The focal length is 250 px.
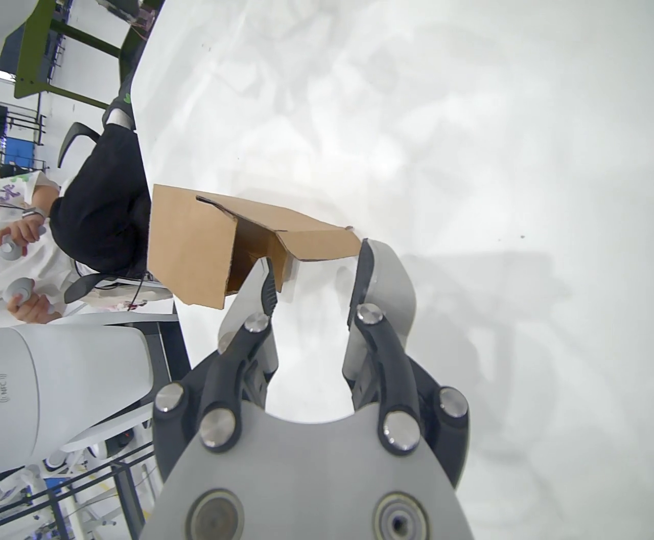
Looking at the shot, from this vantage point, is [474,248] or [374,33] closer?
[474,248]

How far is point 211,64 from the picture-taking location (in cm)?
27.5

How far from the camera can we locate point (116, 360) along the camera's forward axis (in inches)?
16.18

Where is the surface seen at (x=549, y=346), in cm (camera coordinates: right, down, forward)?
(11.5, 4.6, 11.3)

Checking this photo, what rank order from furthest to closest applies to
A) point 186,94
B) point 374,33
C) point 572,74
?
point 186,94 > point 374,33 > point 572,74

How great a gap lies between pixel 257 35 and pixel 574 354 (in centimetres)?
34.4

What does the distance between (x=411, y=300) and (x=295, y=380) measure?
177 mm

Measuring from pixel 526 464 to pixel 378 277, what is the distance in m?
0.144

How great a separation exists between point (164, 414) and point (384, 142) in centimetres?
17.5

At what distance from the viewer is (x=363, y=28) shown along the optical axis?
0.536ft

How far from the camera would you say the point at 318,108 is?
19.0cm

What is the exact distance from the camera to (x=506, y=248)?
0.124m

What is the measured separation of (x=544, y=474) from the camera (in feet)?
0.370

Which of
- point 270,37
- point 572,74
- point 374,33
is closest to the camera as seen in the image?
point 572,74

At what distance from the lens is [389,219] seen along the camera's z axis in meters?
0.161

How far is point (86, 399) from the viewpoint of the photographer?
349 millimetres

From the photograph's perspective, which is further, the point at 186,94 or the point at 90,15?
the point at 90,15

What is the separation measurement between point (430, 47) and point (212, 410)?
206 mm

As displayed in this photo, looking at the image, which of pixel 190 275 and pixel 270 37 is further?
pixel 270 37

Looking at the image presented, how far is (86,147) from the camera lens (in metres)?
0.679

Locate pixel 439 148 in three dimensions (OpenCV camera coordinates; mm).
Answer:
(69, -63, 141)

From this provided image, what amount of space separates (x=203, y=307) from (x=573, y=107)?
38.1 cm

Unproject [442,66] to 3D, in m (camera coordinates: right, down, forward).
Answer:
(0.071, -0.111, 0.136)
